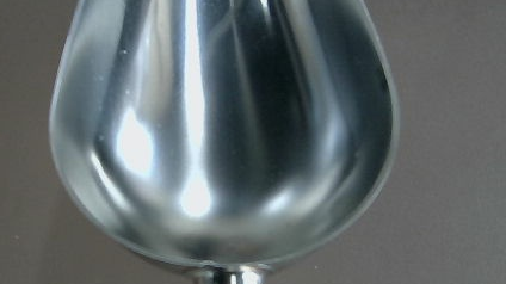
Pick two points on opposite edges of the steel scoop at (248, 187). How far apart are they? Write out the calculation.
Physical size ≈ 10.8 cm
Endpoints: (67, 187), (380, 187)
Size in the image = 380 − 67 = 313 px
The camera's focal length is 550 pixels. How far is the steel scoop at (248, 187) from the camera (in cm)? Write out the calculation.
Depth = focal length × physical size / size in the image = 550 × 10.8 / 313 = 19.0 cm
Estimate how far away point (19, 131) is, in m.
0.35
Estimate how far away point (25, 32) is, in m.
0.36
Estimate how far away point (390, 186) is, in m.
0.32
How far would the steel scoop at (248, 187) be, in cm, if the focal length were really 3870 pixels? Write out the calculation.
Depth = focal length × physical size / size in the image = 3870 × 10.8 / 313 = 133.5 cm
